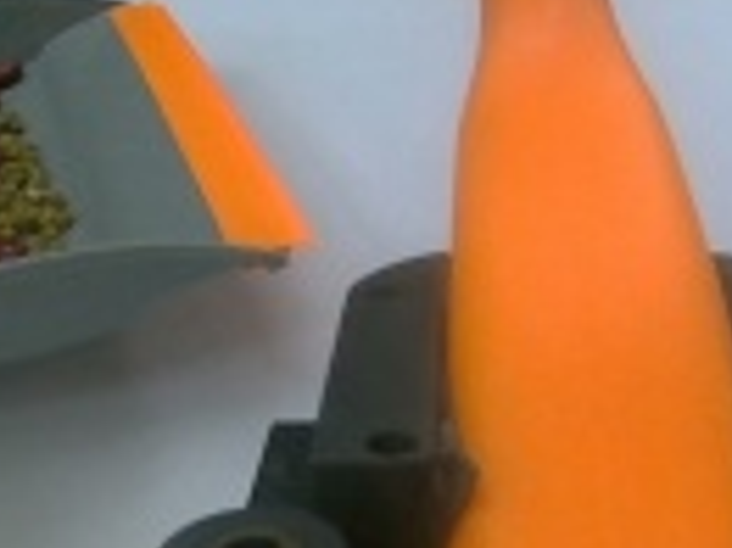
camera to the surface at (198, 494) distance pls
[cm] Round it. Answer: 24 cm
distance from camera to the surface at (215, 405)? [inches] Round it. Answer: 10 in
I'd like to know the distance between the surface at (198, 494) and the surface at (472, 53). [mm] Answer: 193 mm
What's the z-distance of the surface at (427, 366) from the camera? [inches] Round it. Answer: 4 in
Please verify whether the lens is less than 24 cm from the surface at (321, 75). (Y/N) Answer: N
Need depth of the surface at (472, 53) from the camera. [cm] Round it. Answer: 38 cm
